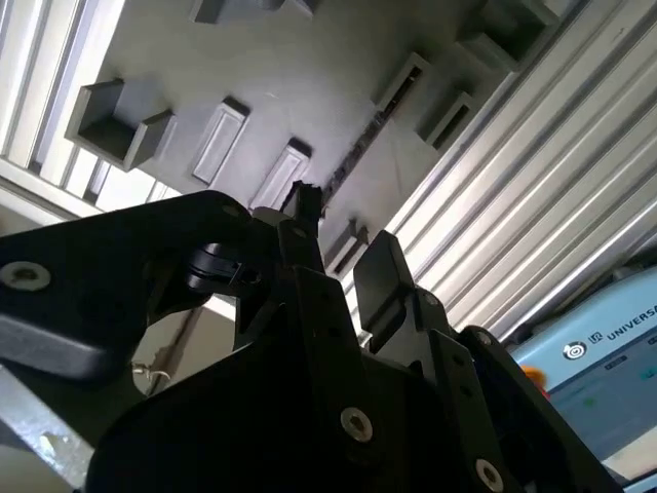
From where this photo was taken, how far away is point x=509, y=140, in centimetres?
about 26.9 cm
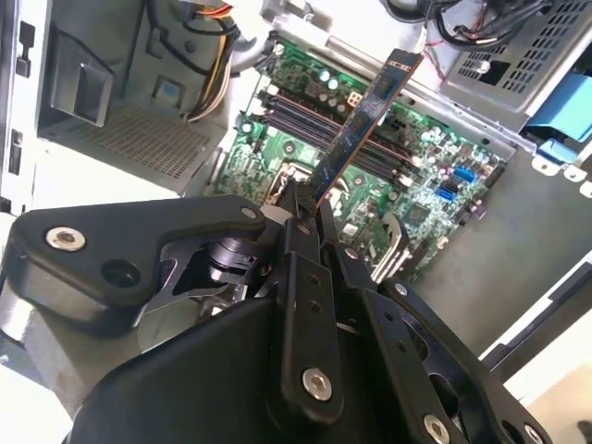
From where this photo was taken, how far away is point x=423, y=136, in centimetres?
about 32.8 cm
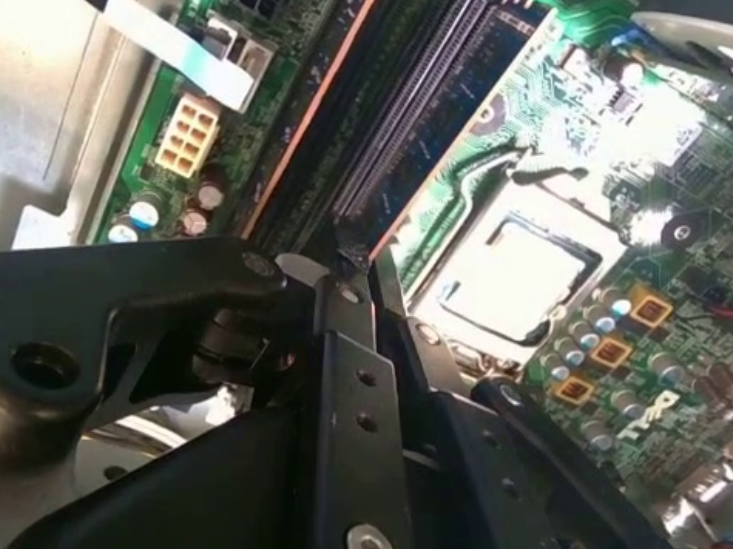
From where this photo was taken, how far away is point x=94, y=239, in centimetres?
about 17.7 cm
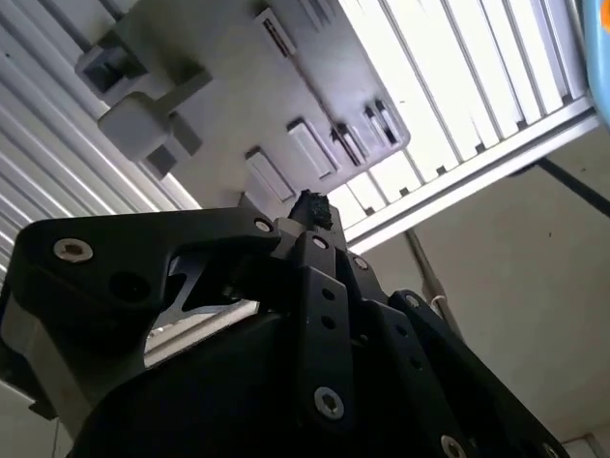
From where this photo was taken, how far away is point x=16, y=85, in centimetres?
about 32.7 cm
